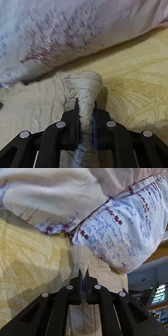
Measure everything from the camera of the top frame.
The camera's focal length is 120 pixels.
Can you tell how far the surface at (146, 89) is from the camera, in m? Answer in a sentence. The range from the camera to the surface at (146, 89) is 0.12m.
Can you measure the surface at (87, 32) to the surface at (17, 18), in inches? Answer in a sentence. The estimated distance from the surface at (17, 18) to the surface at (87, 32) is 4in.
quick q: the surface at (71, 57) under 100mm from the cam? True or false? false
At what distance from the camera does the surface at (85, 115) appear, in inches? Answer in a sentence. The depth of the surface at (85, 115) is 4in.
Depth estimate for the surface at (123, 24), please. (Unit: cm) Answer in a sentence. The surface at (123, 24) sits 12cm from the camera.
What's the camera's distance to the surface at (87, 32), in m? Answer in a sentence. In camera coordinates, the surface at (87, 32) has a depth of 0.13m.
